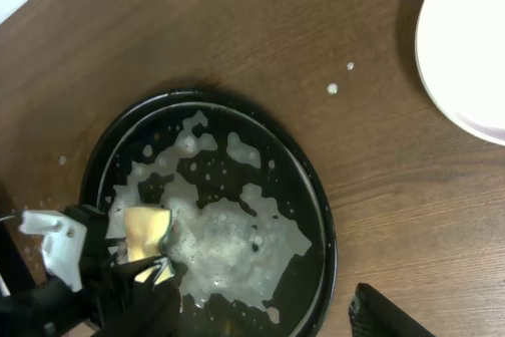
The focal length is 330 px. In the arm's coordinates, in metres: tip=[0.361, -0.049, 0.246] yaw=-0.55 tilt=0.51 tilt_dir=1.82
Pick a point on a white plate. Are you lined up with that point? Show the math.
White plate: pixel (501, 49)
Spot straight below the gripper: (357, 195)
Offset right in the picture ≈ 0.116 m
Offset up in the picture ≈ 0.131 m
Picture right, in the arm's axes = (cos(yaw), sin(yaw)) = (cos(-0.55), sin(-0.55)) = (0.853, -0.523)
Picture up, in the arm's axes = (-sin(yaw), cos(yaw)) = (0.523, 0.853)
Move = offset right × picture right + offset up × picture up = 0.116 × (0.853, -0.523) + 0.131 × (0.523, 0.853) = (0.167, 0.051) m
New position = tip + move = (0.361, -0.049) + (0.167, 0.051) = (0.528, 0.002) m
Distance to move = √(0.167² + 0.051²) = 0.175 m
Lined up (within 0.02 m)? 0.175 ≥ 0.02, so no
